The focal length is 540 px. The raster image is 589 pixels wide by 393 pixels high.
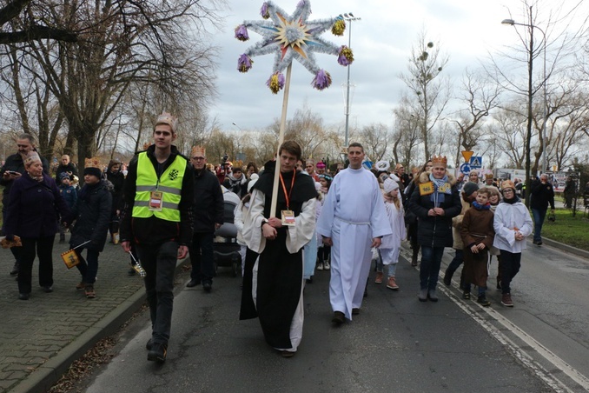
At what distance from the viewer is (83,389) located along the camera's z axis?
4.27 meters

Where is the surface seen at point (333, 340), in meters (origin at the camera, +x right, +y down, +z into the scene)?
(0.39, 1.47, 5.52)

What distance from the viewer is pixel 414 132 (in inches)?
2166

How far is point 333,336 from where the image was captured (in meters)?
5.67

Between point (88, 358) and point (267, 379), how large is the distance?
171cm

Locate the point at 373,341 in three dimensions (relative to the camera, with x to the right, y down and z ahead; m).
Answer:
(0.80, 1.47, 5.49)

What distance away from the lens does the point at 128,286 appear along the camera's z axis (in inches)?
300

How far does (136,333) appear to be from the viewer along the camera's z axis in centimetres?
580

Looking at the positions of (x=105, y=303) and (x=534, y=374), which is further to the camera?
(x=105, y=303)

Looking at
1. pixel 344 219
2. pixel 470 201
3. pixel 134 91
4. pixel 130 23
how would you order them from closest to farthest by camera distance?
pixel 344 219, pixel 470 201, pixel 130 23, pixel 134 91

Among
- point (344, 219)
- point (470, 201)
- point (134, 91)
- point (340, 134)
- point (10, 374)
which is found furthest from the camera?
point (340, 134)

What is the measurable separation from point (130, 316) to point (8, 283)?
2.46 meters

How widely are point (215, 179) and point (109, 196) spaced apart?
154cm

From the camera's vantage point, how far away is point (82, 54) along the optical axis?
12.6 m

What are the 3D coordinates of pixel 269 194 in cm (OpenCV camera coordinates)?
(-24, -2, 524)

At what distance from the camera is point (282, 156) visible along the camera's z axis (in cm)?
518

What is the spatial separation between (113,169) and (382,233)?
7.07 meters

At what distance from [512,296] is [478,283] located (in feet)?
3.40

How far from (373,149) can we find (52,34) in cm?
6789

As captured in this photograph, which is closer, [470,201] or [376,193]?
[376,193]

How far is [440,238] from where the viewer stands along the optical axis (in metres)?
7.12

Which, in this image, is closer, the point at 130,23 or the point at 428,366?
the point at 428,366

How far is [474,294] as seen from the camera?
25.8 feet
